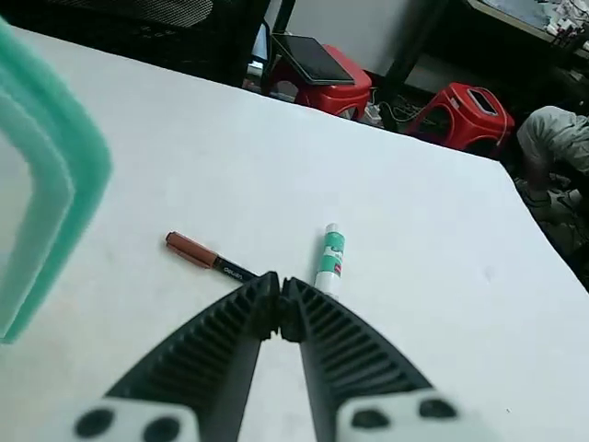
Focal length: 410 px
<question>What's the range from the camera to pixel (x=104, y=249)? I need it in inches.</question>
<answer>11.9in.</answer>
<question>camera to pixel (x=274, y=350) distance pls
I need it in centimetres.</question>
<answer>29.9cm.</answer>
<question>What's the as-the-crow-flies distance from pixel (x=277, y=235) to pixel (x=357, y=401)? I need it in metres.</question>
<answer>0.296m.</answer>
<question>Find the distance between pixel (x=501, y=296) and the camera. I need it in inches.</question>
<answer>17.1in.</answer>
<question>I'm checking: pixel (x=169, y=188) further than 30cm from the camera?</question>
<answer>Yes.</answer>
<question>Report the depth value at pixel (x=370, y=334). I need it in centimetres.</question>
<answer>10.1cm.</answer>
